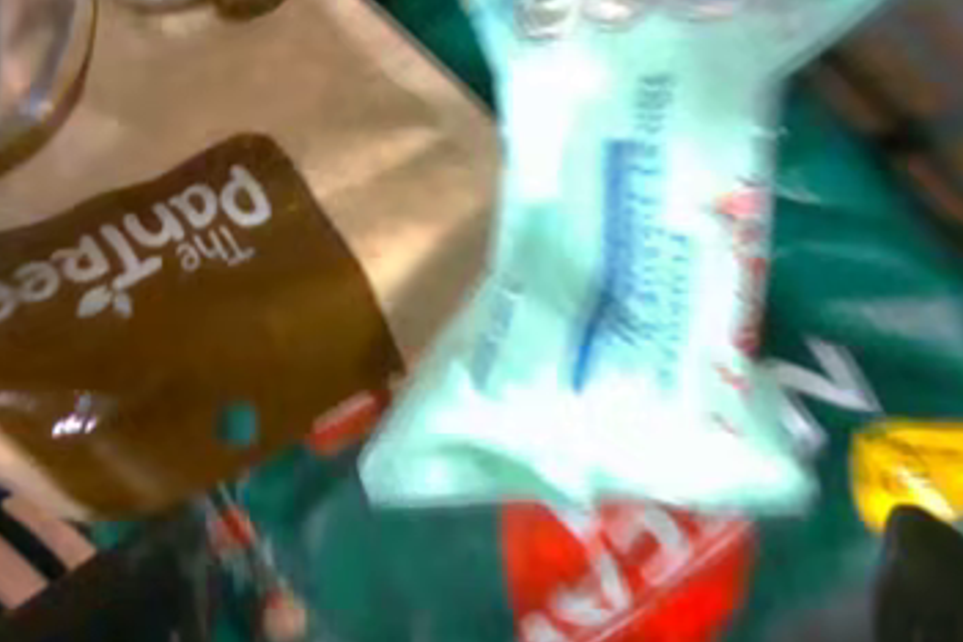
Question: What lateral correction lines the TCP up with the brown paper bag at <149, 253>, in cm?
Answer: left 7.9 cm

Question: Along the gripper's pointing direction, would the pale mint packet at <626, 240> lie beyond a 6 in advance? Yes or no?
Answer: no

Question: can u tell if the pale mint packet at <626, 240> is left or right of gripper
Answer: right

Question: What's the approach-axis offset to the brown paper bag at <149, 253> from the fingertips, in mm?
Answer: 84 mm

